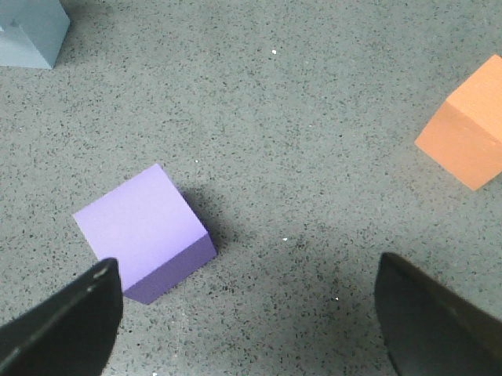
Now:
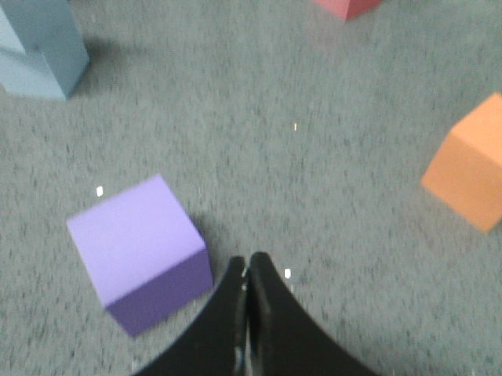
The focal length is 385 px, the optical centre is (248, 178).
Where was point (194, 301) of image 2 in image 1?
[200, 270]
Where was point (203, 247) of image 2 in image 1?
[205, 233]
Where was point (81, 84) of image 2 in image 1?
[65, 50]
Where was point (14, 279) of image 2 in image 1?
[31, 259]
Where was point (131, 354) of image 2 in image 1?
[148, 318]
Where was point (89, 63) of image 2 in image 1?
[70, 25]
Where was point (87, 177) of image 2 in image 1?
[85, 154]
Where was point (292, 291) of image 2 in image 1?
[289, 255]
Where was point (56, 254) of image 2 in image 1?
[66, 233]
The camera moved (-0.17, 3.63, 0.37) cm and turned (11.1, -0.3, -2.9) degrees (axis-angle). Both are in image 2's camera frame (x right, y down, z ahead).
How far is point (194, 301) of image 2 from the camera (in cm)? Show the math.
Same point in image 1: (200, 270)
Lens distortion: small
Without the rotation = (200, 270) rotated by (-11.1, 0.3, 2.9) degrees = (192, 351)
Disparity in y = 351 - 301 = 50 px
Pixels from centre = 351 - 178 = 173 px
Depth = (focal length * move down - pixels from centre * move ahead) / disparity = (385 * 3.63 - 173 * 0.37) / 50 = (1397.55 - 64.01) / 50 = 1333.54 / 50 = 26.7 cm
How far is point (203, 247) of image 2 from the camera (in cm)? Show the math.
Same point in image 1: (205, 233)
Lens distortion: small
Without the rotation = (205, 233) rotated by (-11.1, 0.3, 2.9) degrees = (200, 310)
Disparity in y = 310 - 247 = 63 px
Pixels from centre = 310 - 178 = 132 px
Depth = (focal length * move down - pixels from centre * move ahead) / disparity = (385 * 3.63 - 132 * 0.37) / 63 = (1397.55 - 48.84) / 63 = 1348.71 / 63 = 21.4 cm
